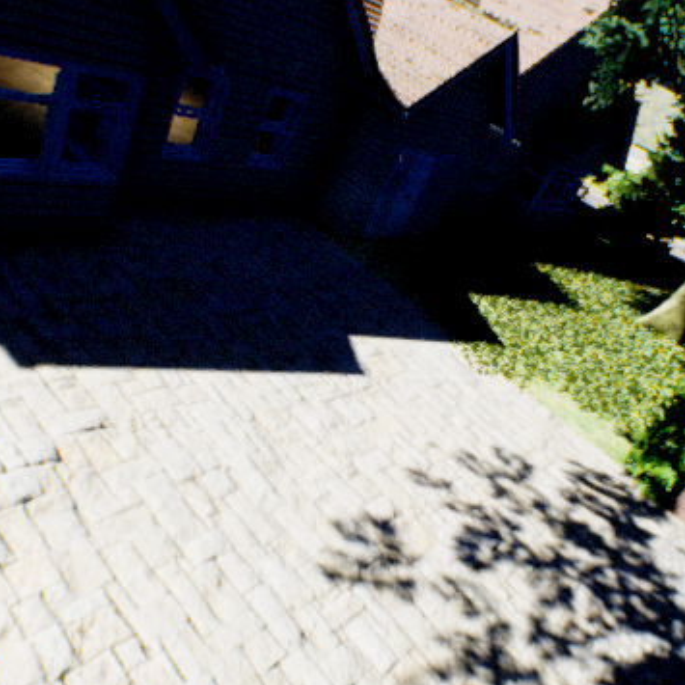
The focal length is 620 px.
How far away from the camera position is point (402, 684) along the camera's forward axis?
5.53 metres

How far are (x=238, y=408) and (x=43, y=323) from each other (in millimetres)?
2582

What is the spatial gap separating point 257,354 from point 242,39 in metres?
5.73

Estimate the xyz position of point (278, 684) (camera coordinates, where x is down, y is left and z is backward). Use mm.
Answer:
(2799, 520, -5081)

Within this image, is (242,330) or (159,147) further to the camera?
(159,147)

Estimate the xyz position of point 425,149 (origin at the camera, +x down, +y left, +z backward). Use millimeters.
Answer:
(-4573, -1970, -14579)

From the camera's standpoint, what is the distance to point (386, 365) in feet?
33.4

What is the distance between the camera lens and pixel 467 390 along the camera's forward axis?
1061 cm

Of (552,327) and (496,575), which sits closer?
(496,575)

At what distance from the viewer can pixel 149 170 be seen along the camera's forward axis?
36.3 feet

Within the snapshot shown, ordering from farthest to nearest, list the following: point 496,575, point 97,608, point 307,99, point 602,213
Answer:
point 602,213 → point 307,99 → point 496,575 → point 97,608

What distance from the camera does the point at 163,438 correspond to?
680 cm

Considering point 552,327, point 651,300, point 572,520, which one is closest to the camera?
point 572,520

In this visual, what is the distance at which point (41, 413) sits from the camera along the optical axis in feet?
21.0

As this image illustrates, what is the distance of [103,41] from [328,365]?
5327 millimetres

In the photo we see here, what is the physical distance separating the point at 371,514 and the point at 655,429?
220 inches

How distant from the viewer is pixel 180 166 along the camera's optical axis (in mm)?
11462

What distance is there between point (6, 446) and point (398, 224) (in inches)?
463

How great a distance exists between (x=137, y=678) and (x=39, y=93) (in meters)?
13.4

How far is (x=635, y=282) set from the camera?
910 inches

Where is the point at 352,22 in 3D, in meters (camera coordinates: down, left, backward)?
(-6.04, -0.19, -11.61)

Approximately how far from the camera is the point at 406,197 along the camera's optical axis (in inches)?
605

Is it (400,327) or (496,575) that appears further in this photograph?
(400,327)
